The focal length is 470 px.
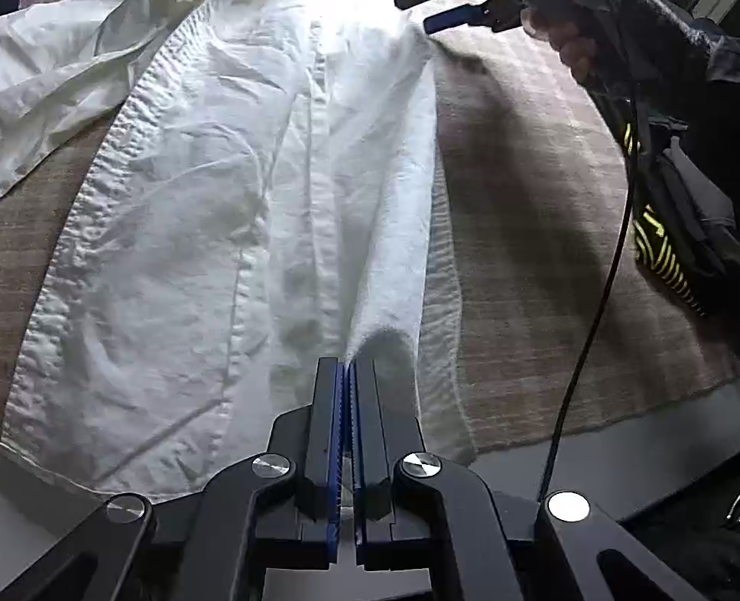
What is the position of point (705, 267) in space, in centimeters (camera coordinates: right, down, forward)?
(29.6, -2.0, 33.8)

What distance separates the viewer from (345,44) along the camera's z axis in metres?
0.328

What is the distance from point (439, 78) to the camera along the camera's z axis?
36.4 cm

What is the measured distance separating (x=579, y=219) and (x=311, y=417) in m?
0.315

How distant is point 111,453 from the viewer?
17.1cm

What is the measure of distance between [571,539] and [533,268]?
0.267m

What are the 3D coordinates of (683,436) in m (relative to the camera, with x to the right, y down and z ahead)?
(0.237, 0.109, 0.289)

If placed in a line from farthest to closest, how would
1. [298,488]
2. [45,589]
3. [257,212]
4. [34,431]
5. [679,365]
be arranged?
[679,365], [257,212], [34,431], [298,488], [45,589]

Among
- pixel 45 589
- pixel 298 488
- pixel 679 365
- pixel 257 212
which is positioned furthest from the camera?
pixel 679 365

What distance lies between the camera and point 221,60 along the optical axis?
0.858 feet

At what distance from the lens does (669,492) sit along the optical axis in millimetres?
267

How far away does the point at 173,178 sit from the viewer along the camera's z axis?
0.218m

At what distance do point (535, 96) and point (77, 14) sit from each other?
16.23 inches

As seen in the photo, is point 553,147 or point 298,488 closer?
point 298,488

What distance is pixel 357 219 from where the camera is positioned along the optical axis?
10.20 inches

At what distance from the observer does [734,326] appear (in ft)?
1.151

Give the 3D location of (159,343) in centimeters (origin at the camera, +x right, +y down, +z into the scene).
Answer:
(-9.3, 2.1, 19.5)

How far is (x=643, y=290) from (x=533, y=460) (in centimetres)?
17.8

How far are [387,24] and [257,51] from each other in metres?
0.144

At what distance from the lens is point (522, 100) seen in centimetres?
38.6

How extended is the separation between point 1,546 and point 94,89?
292 mm

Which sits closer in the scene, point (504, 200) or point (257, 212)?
point (257, 212)
